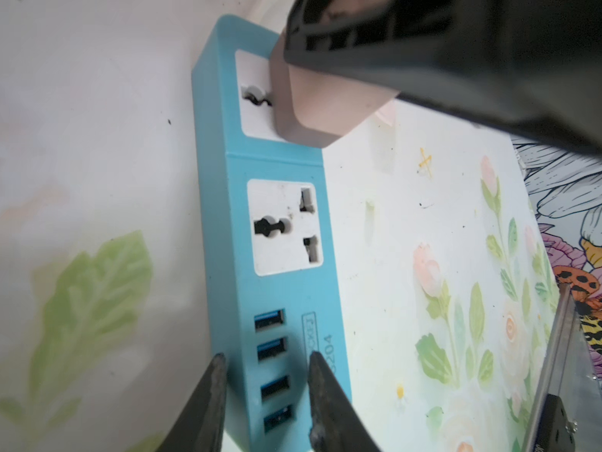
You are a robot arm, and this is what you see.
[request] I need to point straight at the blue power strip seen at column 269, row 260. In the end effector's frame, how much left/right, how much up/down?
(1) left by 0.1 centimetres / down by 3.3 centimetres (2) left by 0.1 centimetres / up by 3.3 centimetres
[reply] (2)
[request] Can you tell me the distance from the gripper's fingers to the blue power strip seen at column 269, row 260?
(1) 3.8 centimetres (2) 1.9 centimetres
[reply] (1)
